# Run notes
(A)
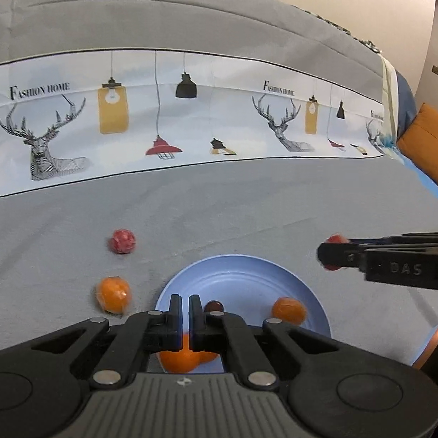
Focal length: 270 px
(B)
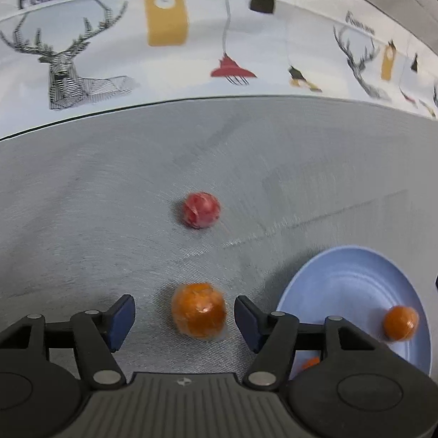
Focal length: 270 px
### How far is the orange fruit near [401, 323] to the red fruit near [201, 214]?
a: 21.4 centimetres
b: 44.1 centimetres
a: 21.4 centimetres

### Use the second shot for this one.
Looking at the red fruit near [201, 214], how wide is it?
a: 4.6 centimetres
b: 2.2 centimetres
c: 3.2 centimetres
c: 3.2 centimetres

